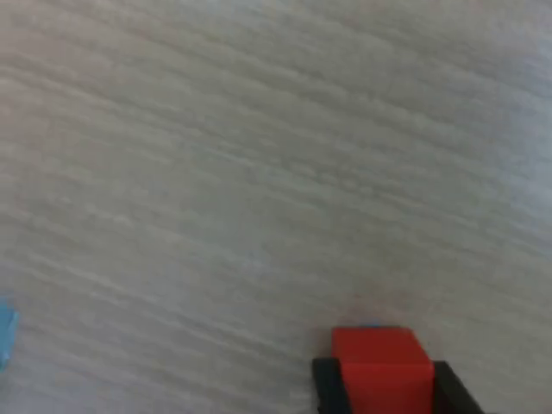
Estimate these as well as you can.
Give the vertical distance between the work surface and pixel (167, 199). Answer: roughly 0.000 m
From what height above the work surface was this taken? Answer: roughly 0.163 m
